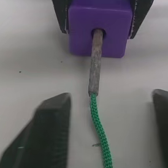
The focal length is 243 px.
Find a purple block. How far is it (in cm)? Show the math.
Location: (100, 16)
Edge pixels: (68, 16), (131, 20)
Apparent span = √((131 - 68)² + (20 - 16)²) = 63 px
Real span ≈ 2.8 cm
Depth = focal length × real span / apparent span = 243 × 2.8 / 63 = 10.8 cm
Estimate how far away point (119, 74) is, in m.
0.119
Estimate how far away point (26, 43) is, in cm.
13.7
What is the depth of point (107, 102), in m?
0.108
